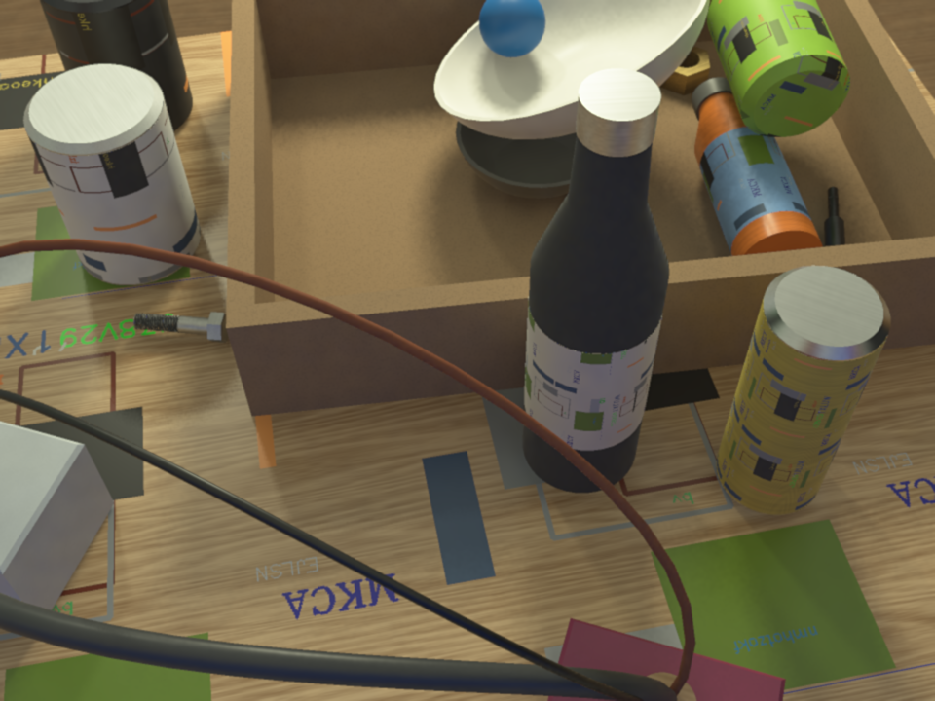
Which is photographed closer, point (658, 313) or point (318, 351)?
point (658, 313)

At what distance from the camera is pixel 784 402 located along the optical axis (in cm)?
48.9

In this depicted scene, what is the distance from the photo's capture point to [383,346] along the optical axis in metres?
0.571

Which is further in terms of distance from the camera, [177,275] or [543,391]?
[177,275]

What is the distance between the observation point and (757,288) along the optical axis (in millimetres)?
571

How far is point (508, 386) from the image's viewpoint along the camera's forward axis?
611 millimetres

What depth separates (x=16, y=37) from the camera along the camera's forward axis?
7.354ft

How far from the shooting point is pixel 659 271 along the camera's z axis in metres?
0.466

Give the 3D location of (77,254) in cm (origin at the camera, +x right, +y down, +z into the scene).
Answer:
(-23.8, -5.9, 68.1)

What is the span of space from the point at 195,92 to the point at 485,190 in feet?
0.742

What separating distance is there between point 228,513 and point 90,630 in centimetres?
19.0

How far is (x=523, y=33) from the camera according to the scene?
0.696 metres

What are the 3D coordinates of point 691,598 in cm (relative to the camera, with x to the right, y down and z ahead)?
(10.7, 11.9, 53.4)

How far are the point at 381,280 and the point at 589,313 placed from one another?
0.734ft

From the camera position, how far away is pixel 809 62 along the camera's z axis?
2.024 feet

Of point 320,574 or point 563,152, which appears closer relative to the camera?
point 320,574

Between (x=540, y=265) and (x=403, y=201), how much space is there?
0.813 ft
